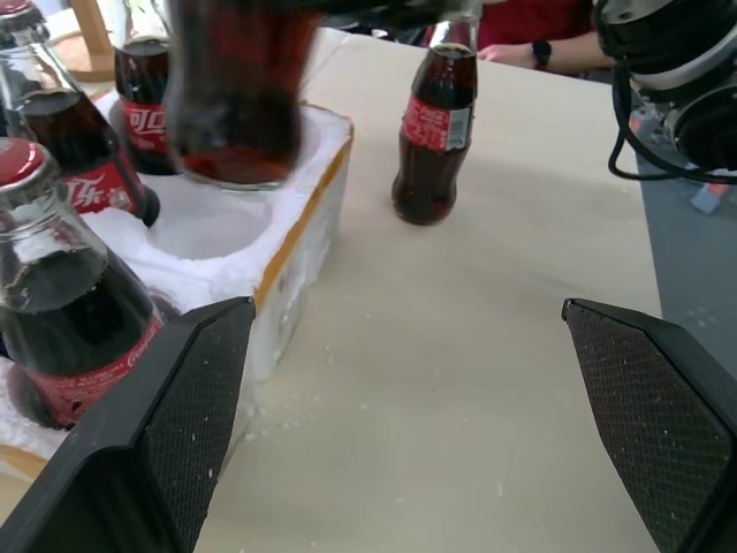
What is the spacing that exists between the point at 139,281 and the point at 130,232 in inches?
2.73

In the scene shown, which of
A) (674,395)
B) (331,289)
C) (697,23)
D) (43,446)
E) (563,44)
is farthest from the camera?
(563,44)

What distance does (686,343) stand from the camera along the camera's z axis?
72mm

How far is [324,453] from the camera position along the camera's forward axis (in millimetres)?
254

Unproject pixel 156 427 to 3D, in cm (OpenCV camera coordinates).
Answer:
(-2.8, 1.9, 6.0)

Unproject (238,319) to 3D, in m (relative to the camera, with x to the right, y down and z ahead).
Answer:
(-0.026, 0.008, 0.094)

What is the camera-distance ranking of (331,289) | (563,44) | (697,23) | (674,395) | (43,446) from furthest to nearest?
(563,44) > (331,289) > (697,23) > (43,446) > (674,395)

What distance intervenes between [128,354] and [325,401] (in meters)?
0.13

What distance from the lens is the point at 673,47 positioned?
0.25 metres

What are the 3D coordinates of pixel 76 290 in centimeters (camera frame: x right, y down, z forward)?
(-9.1, 0.3, 14.3)

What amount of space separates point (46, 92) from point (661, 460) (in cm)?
27.0

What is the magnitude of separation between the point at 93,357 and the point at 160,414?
4.51 inches

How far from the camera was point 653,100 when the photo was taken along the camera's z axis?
11.22 inches

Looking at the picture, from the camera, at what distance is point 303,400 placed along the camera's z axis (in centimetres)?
27.5

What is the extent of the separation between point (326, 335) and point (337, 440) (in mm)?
72

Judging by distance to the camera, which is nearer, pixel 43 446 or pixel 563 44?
pixel 43 446

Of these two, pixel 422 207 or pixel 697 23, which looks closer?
pixel 697 23

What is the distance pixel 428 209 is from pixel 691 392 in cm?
32.2

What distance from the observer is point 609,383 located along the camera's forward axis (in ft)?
0.28

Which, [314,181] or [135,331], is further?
[314,181]

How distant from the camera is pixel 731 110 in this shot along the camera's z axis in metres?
0.26

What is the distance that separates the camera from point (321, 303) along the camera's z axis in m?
0.32

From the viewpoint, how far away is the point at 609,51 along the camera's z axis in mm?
272
